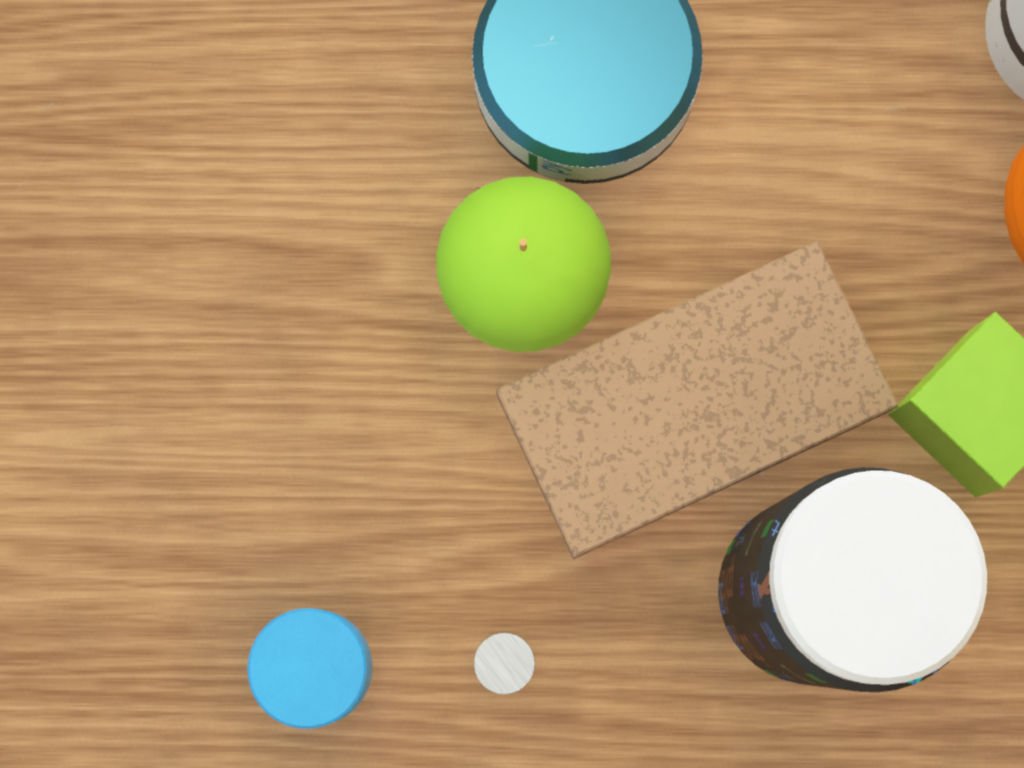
Straight-line distance, the coin at pixel <504, 663> to the cylinder at pixel <309, 668>?
7.4 cm

How far does the can at pixel <586, 82> lie from the point of view of this shot?
72.1 cm

Please determine how far apart the box at pixel <695, 399> and the can at pixel <586, 82> are.
12.3 cm

